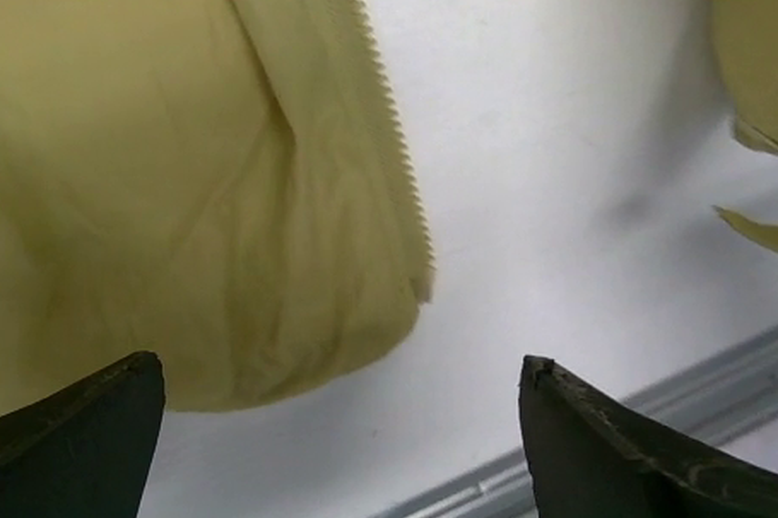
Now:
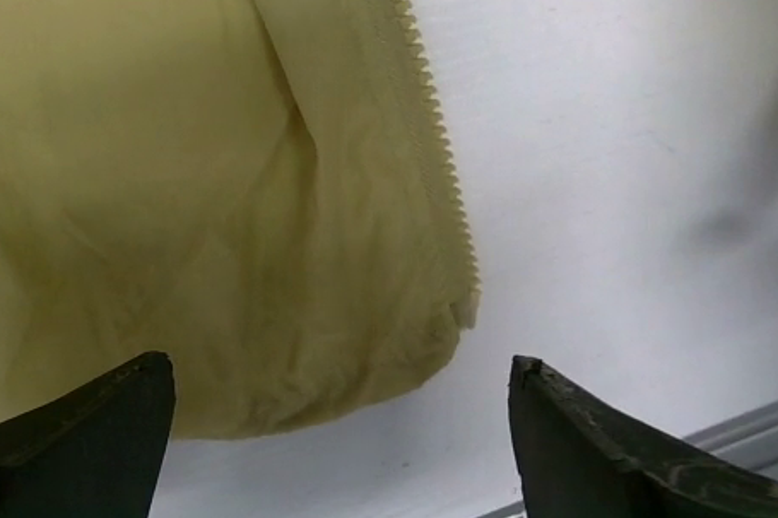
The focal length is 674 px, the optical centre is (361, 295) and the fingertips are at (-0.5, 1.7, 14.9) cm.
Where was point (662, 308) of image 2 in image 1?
[588, 283]
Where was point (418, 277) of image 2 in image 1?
[381, 255]
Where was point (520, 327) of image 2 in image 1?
[470, 301]
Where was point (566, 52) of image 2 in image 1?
[497, 57]
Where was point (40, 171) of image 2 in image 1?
[50, 162]
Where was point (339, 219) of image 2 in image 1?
[313, 202]
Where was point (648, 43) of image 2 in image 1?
[563, 49]
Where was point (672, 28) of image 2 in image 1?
[581, 36]
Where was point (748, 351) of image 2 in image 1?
[662, 322]
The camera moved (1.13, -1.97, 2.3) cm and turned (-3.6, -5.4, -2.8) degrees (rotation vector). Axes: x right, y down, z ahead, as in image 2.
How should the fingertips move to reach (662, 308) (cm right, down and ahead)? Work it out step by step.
Match in image 1: (588, 283)
Lens distortion: small
With the camera's turn undone = (588, 283) rotated by (3.6, 5.4, 2.8) degrees = (663, 252)
Shift in y = 252 - 308 = -56 px
Pixels from centre = 252 - 295 = -43 px
Depth = (focal length * move down - pixels from centre * move ahead) / shift = (674 * (-1.97) - (-43) * 2.3) / (-56) = (-1327.78 - (-98.9)) / (-56) = -1228.88 / (-56) = 21.9 cm
Right of the camera = (x - centre x) * depth / focal length = (662 - 361) * 21.9 / 674 = 9.8 cm
Down from the camera = (y - centre y) * depth / focal length = (308 - 295) * 21.9 / 674 = 0.4 cm
Offset = (right, down, depth) - fingertips = (9.8, 0.4, 21.9) - (-0.5, 1.7, 14.9) = (10.3, -1.3, 7.0) cm
Would closing now pinch that exact spot? no
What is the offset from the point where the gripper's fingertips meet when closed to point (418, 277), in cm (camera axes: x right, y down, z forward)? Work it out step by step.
Match in image 1: (381, 255)
Lens distortion: small
With the camera's turn undone = (381, 255) rotated by (3.6, 5.4, 2.8) degrees = (448, 214)
Shift in y = 214 - 277 = -63 px
Pixels from centre = 214 - 295 = -81 px
Depth = (focal length * move down - pixels from centre * move ahead) / shift = (674 * (-1.97) - (-81) * 2.3) / (-63) = (-1327.78 - (-186.3)) / (-63) = -1141.48 / (-63) = 18.1 cm
Right of the camera = (x - centre x) * depth / focal length = (418 - 361) * 18.1 / 674 = 1.5 cm
Down from the camera = (y - centre y) * depth / focal length = (277 - 295) * 18.1 / 674 = -0.5 cm
Offset = (right, down, depth) - fingertips = (1.5, -0.5, 18.1) - (-0.5, 1.7, 14.9) = (2.0, -2.2, 3.2) cm
Would closing now pinch that exact spot? no
